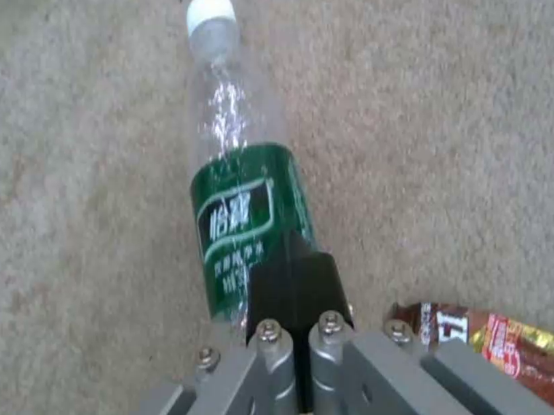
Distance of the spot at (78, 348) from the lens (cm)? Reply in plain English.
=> From the viewpoint of this photo, the spot at (78, 348) is 18.9cm away.
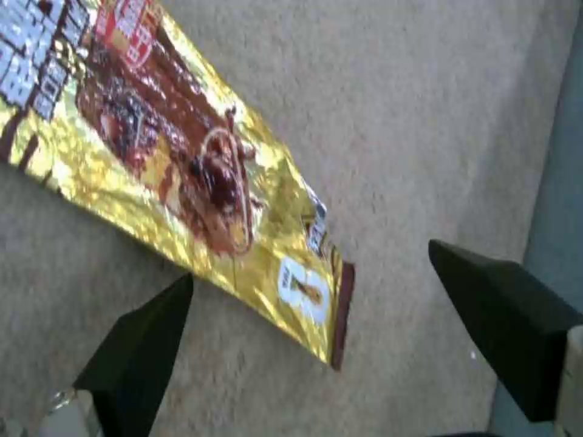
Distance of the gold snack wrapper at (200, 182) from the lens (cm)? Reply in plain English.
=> From the viewpoint of this photo, the gold snack wrapper at (200, 182) is 12.7cm away.
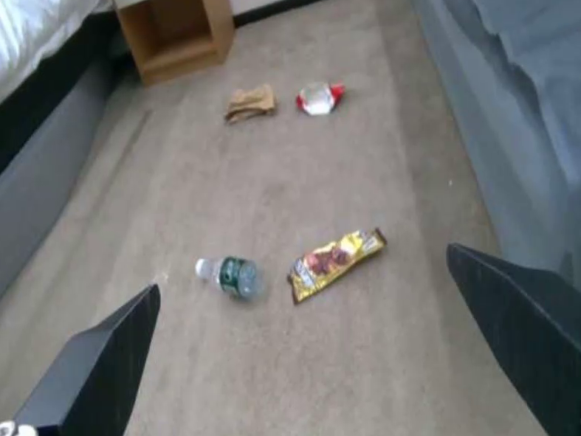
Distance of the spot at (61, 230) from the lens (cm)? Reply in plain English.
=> From the viewpoint of this photo, the spot at (61, 230) is 110.4cm away.
